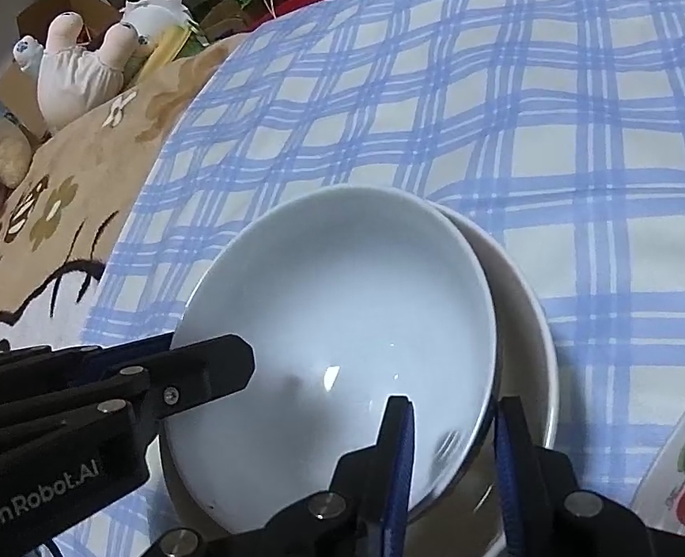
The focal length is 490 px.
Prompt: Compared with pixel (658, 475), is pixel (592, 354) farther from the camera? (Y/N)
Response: Y

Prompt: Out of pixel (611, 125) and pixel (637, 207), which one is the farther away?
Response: pixel (611, 125)

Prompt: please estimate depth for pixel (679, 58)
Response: 19.4 cm

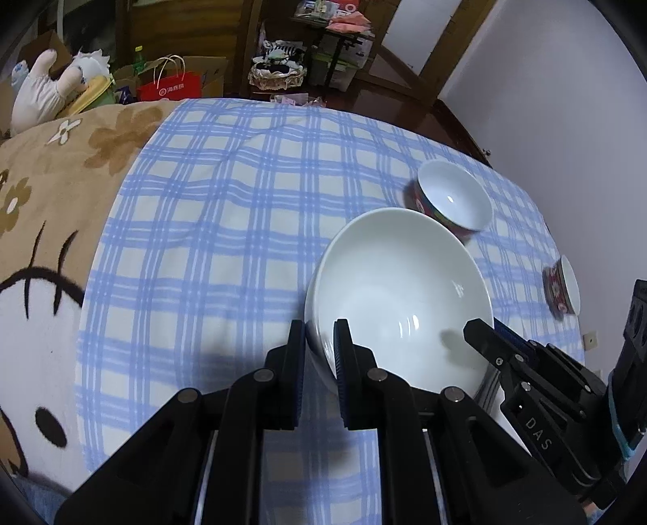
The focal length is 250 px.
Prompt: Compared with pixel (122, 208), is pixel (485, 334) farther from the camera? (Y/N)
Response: N

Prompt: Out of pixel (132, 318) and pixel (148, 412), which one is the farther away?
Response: pixel (132, 318)

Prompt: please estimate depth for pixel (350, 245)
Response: 15.0 cm

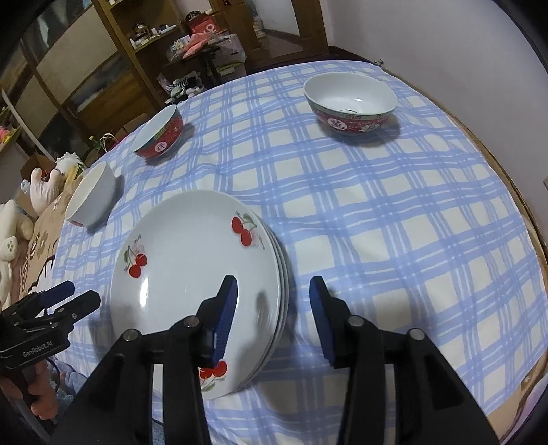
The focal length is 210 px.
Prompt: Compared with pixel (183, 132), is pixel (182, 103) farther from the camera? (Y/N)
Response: Y

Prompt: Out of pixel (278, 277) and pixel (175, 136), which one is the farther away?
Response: pixel (175, 136)

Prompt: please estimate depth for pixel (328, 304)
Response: 8.9 cm

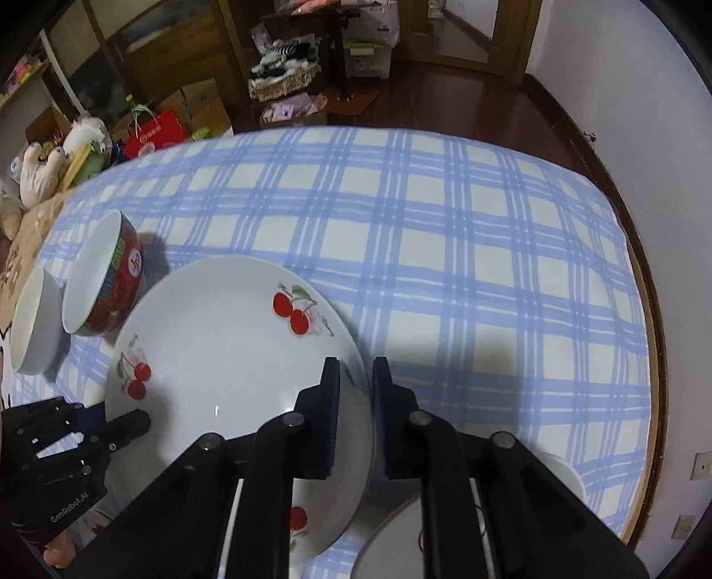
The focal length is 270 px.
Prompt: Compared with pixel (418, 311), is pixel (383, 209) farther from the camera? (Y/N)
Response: Y

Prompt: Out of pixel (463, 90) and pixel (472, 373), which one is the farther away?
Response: pixel (463, 90)

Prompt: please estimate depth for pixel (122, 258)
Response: 14.1 cm

